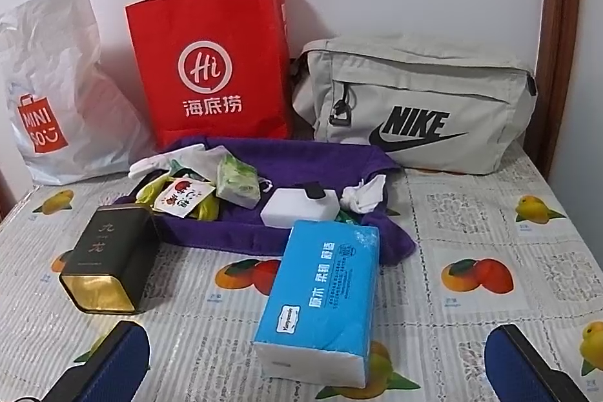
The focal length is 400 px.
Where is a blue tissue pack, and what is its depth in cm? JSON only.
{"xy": [323, 299], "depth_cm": 32.5}
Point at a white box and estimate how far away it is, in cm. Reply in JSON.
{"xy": [294, 206], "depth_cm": 46.0}
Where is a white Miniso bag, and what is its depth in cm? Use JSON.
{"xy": [58, 95], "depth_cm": 48.6}
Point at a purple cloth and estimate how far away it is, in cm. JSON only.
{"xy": [310, 166], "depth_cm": 59.5}
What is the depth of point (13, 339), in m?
0.346
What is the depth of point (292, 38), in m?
0.651
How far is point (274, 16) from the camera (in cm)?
52.1
